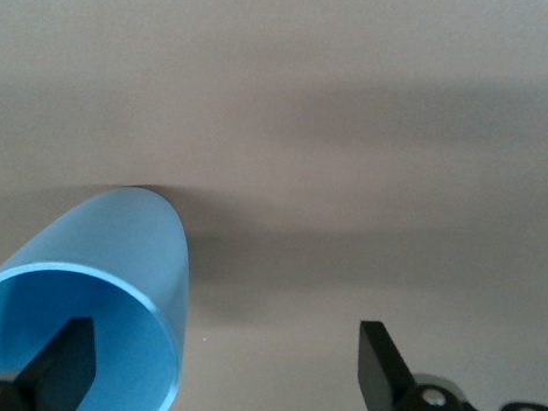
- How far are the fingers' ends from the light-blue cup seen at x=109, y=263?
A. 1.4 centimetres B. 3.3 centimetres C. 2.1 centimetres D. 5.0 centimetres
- D
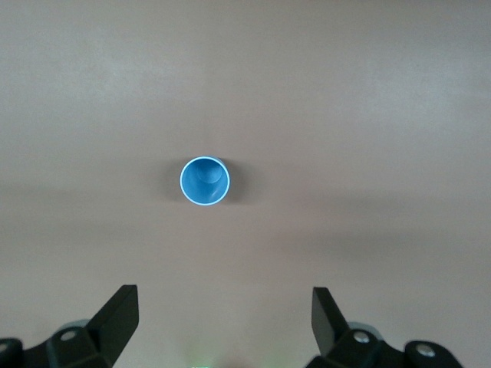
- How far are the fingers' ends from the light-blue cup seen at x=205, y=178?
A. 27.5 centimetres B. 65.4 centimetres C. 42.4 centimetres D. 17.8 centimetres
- C
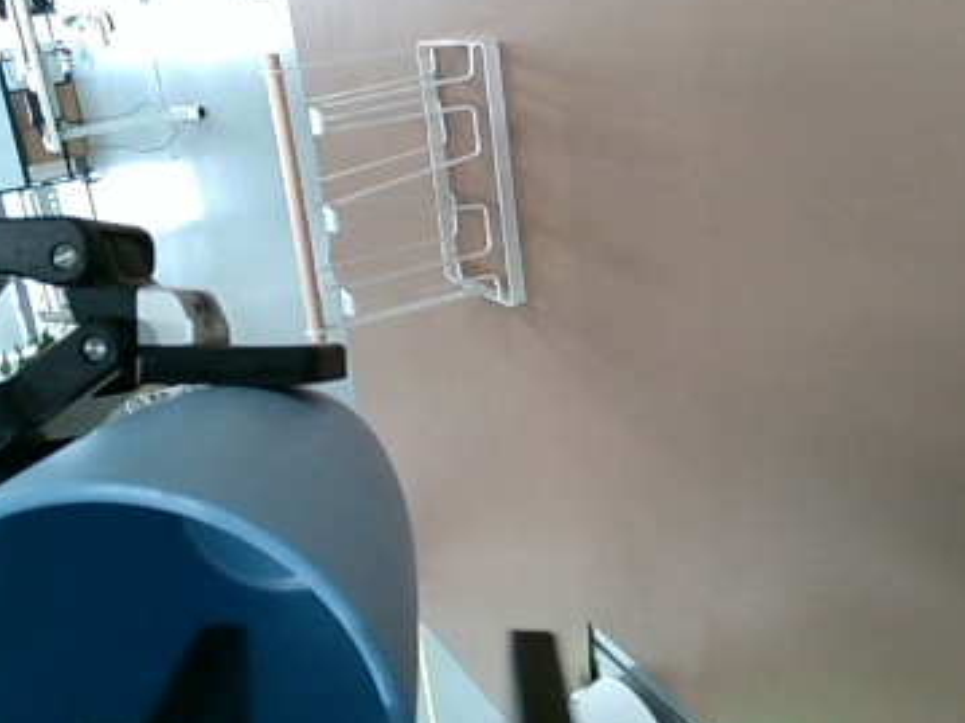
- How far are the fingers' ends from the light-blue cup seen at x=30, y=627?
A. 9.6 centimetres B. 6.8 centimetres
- B
